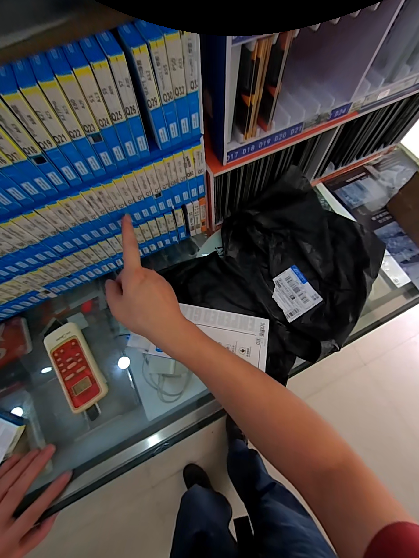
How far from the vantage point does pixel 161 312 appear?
263 millimetres

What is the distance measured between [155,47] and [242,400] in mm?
332

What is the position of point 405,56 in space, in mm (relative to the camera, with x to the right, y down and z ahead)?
(265, -301, 307)

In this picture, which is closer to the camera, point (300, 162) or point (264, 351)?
point (264, 351)

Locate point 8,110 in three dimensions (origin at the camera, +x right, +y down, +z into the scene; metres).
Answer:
(-0.147, -0.123, 0.166)

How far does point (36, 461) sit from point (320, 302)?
472 millimetres

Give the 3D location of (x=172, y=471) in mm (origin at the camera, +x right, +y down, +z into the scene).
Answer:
(-190, 980, 1157)

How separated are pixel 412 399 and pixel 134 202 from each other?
161.9cm

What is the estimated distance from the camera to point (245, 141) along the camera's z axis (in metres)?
0.303

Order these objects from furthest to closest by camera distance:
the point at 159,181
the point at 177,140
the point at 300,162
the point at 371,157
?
the point at 371,157
the point at 300,162
the point at 159,181
the point at 177,140

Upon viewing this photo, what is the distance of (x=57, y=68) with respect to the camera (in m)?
0.165

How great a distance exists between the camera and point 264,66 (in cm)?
23.2

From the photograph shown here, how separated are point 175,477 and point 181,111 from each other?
149.0 centimetres

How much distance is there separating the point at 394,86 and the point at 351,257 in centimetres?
25.7

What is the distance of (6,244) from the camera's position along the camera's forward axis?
0.265m

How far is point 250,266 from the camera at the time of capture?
1.336 feet

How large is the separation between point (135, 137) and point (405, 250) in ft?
1.557

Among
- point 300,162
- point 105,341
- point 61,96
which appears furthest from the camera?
point 105,341

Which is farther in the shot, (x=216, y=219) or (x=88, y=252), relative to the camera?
(x=216, y=219)

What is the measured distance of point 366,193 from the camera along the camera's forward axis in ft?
1.505

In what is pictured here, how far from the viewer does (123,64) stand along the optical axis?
0.174 m

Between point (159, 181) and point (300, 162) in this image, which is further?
point (300, 162)

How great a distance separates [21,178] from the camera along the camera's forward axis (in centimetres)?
21.0
